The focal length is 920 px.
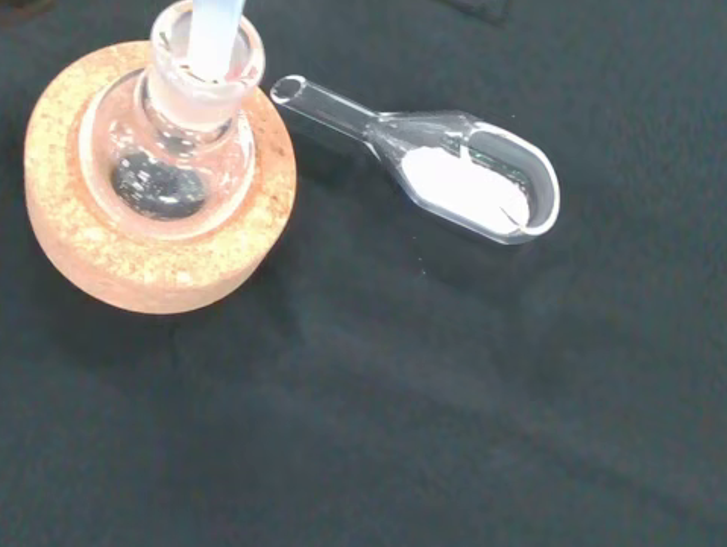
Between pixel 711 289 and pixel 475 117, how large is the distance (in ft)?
0.389

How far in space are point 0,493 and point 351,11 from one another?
0.206 metres

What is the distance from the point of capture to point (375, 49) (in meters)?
0.343

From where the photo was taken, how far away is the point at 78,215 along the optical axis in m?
0.257

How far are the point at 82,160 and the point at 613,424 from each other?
0.199m

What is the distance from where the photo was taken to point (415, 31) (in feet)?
1.156

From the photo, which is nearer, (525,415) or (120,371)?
(120,371)

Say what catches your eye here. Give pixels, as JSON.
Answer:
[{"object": "stem", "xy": [219, 9]}]

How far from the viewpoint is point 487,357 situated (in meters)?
0.320

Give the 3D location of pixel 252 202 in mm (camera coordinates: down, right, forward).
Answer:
(-21, -33, 275)

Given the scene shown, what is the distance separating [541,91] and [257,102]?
0.128 m

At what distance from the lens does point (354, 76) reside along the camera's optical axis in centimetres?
33.7

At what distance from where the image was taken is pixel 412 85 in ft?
1.128

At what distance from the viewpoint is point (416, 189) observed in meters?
0.322

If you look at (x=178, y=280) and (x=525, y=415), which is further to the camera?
(x=525, y=415)

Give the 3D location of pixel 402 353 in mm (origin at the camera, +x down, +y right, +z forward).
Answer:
(27, 13, 309)

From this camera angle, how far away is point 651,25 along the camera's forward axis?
0.394 meters

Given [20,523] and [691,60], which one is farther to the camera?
[691,60]
